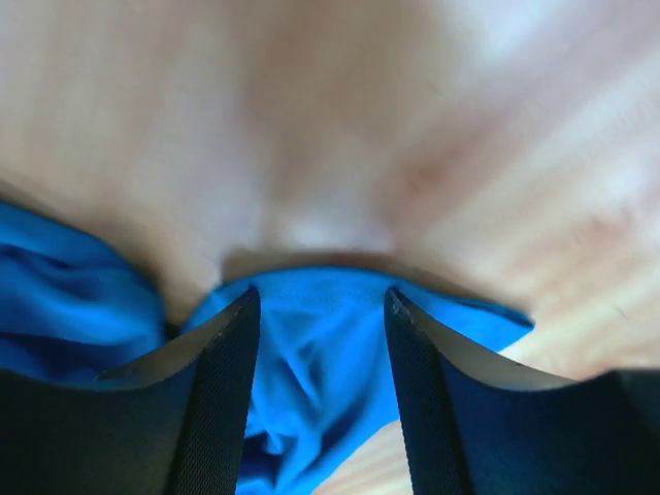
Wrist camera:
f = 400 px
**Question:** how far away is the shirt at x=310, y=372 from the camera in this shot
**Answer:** 0.178 metres

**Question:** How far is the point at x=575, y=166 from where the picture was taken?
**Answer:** 0.111 metres

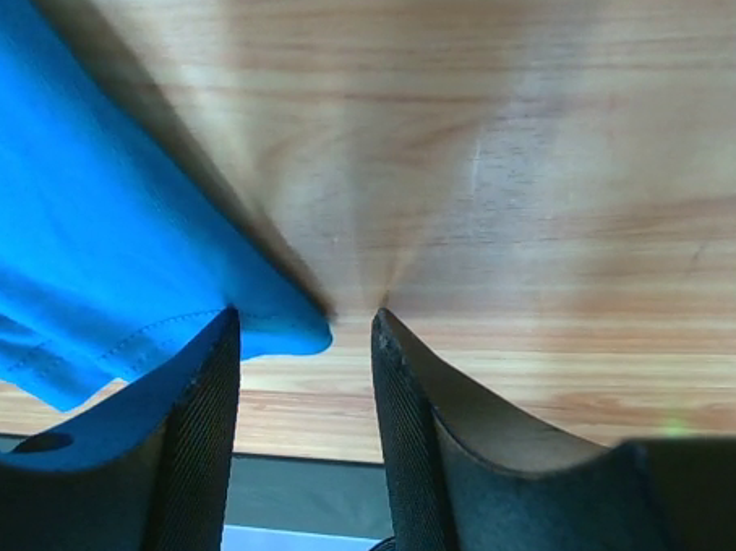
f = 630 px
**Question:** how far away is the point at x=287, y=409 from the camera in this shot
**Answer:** 0.212 metres

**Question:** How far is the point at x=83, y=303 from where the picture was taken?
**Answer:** 0.146 metres

